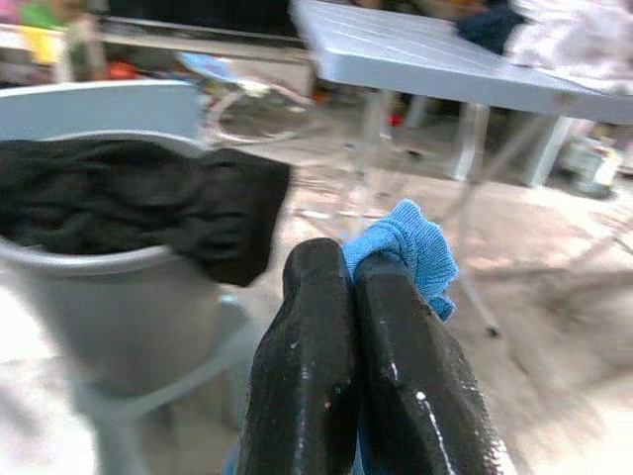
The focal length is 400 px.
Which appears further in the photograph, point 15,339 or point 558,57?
point 15,339

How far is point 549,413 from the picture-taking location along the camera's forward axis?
101.6cm

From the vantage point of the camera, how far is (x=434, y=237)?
0.330ft

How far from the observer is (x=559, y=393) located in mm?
1070

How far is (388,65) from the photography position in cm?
60.0

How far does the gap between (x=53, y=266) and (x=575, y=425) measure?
116.8 centimetres

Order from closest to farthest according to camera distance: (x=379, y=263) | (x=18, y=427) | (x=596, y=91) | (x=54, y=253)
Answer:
(x=379, y=263) < (x=54, y=253) < (x=596, y=91) < (x=18, y=427)

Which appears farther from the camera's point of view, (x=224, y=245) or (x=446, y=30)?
(x=446, y=30)

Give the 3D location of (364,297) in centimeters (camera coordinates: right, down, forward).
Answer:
(0.8, 1.1, 7.4)

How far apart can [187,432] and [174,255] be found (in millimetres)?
605

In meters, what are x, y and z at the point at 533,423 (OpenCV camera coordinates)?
(0.526, 0.455, 0.985)

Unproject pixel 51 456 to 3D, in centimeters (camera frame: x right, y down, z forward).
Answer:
(-52.5, 43.1, 79.5)

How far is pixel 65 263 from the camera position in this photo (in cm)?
39.9

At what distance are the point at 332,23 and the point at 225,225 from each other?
0.588 meters

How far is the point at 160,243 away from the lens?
436 millimetres

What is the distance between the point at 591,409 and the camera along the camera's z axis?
1044 millimetres

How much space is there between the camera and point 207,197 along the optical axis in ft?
1.633

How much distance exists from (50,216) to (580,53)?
2.782ft

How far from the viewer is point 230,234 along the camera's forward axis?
0.465m

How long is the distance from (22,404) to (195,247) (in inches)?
29.43

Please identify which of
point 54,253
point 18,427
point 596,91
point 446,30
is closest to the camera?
point 54,253

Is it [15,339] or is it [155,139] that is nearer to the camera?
[155,139]
